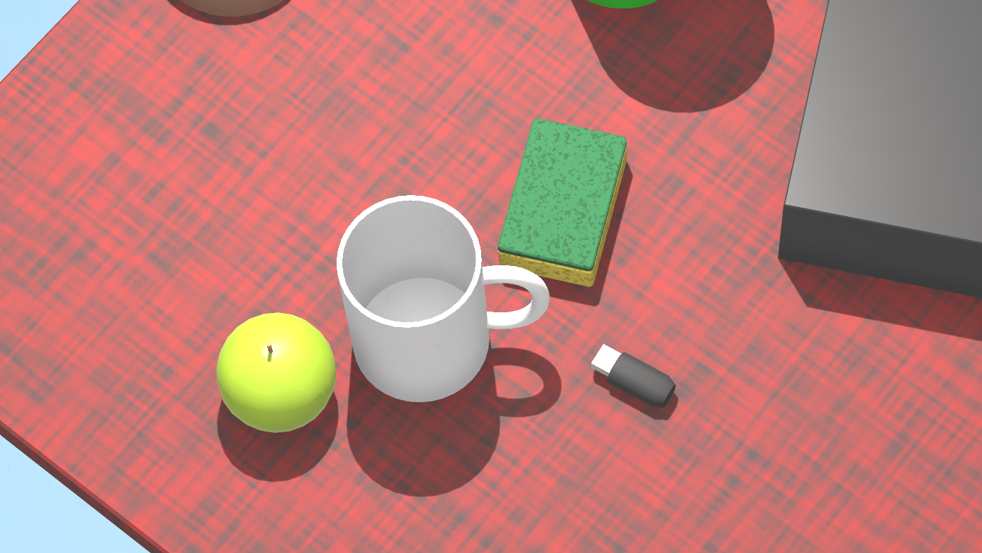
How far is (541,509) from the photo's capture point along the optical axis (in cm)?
179.9

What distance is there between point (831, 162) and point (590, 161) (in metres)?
0.148

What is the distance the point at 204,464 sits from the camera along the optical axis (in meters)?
1.819

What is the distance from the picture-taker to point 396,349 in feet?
5.771

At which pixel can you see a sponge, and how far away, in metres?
[562,201], 1.847 metres

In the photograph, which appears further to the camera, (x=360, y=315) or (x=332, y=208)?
(x=332, y=208)

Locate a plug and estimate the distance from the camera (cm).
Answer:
(634, 377), 181.2 cm

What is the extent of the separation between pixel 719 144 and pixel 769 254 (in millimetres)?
78

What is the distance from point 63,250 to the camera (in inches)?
73.96

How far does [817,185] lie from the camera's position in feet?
5.888

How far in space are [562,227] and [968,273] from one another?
237 mm

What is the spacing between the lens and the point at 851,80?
1821mm

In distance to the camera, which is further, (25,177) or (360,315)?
(25,177)

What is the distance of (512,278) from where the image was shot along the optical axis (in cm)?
175.6

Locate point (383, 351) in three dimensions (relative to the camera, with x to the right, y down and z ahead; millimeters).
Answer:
(-61, 42, 1769)

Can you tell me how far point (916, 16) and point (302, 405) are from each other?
1.396 ft

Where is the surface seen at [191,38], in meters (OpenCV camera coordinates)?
(-0.185, -0.147, 1.935)

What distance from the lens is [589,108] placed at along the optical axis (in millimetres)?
1904
